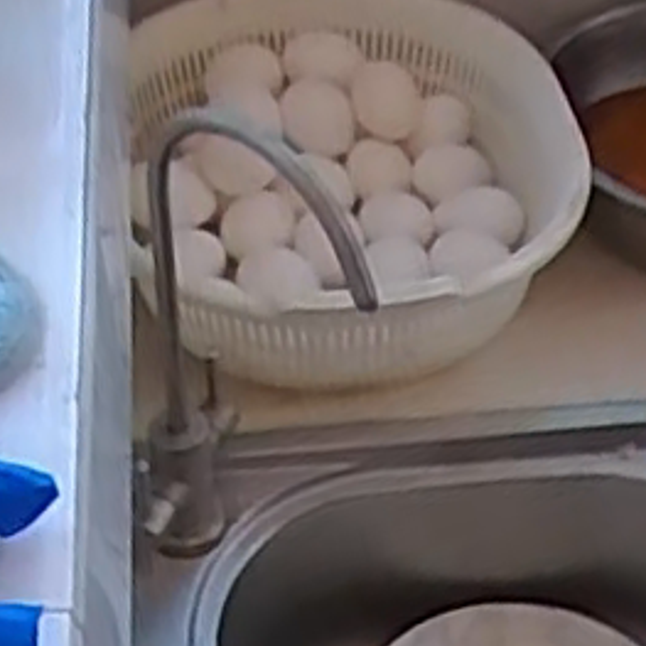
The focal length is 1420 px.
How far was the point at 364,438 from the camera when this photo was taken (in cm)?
76.7

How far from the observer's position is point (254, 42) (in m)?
0.921

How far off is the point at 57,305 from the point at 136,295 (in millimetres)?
300

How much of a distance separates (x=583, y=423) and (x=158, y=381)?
233 mm

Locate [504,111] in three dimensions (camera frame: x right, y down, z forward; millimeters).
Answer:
(115, -133, 901)

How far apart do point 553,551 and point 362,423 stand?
135mm

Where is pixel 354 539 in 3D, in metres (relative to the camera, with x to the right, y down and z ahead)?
(0.018, 0.118, 0.775)

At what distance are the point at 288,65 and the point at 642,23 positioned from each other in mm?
234

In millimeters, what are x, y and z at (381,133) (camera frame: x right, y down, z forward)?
(37, -119, 901)

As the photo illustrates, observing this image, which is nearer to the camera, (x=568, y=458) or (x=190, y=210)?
(x=568, y=458)

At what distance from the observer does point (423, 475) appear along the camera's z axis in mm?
766

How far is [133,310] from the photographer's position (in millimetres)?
728

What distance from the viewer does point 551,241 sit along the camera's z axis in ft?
2.470

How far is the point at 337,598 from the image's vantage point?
0.799 metres

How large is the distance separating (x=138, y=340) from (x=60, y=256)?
291mm

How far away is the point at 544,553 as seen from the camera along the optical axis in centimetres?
80.2

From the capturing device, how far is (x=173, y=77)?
0.915 meters

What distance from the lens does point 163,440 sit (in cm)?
69.2

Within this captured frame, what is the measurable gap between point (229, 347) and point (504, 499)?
0.569ft
